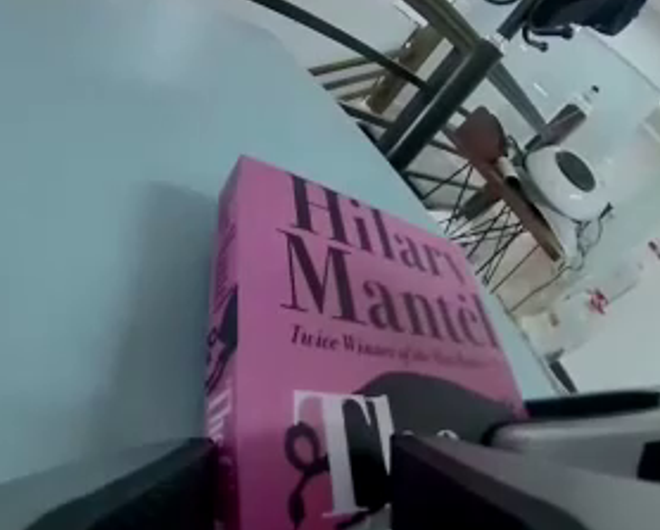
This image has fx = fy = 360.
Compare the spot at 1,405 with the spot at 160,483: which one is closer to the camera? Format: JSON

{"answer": "spot at 160,483"}

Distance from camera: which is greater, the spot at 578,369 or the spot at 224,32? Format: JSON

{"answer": "spot at 578,369"}

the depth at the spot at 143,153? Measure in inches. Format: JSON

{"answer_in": 7.8}

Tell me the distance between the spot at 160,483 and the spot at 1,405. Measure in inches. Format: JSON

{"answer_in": 3.0}

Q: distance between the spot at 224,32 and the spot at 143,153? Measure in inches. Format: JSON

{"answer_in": 13.9}

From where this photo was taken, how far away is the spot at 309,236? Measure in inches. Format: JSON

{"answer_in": 6.3}

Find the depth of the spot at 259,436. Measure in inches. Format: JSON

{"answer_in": 3.9}

